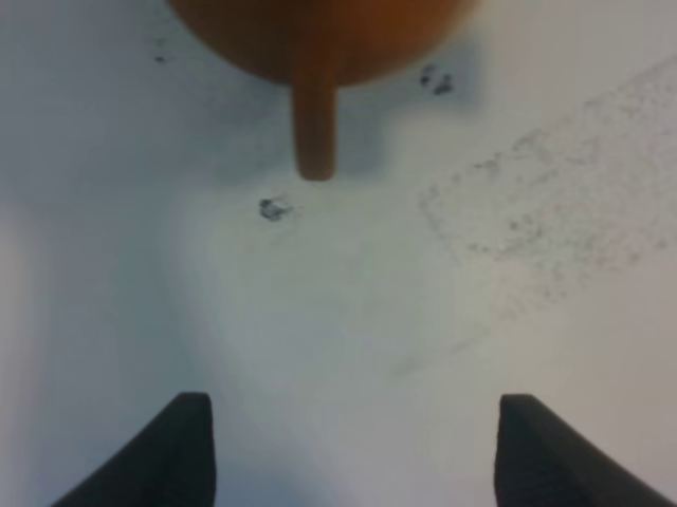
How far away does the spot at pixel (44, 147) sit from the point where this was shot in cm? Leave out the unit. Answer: 21.0
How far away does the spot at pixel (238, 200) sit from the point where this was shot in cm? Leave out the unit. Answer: 21.3
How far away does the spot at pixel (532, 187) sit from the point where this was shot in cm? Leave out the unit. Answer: 21.1
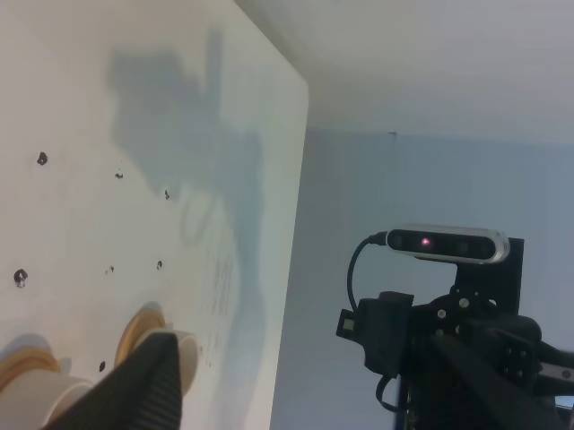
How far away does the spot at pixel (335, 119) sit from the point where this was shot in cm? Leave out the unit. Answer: 87.3
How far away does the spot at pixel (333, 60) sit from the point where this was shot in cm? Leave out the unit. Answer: 69.2
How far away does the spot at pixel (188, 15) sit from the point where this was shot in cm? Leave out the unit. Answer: 39.4
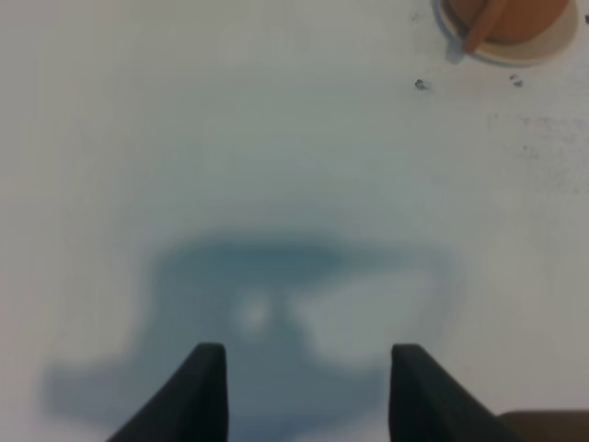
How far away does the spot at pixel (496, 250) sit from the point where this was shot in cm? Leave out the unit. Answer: 36.4
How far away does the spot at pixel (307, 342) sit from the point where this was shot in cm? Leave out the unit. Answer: 33.1
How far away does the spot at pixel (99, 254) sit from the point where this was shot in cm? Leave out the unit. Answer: 35.0
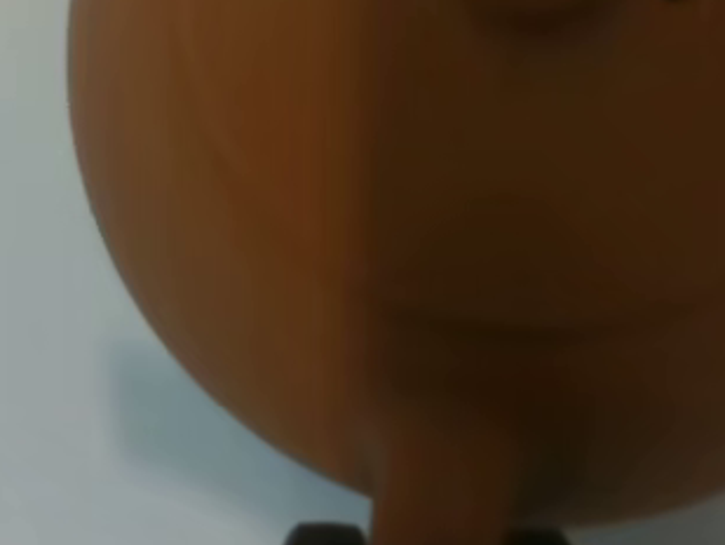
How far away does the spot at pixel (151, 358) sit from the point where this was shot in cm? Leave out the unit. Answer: 29.4
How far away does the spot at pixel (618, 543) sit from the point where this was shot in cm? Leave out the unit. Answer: 23.5
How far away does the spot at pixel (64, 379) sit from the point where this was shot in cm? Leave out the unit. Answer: 31.1
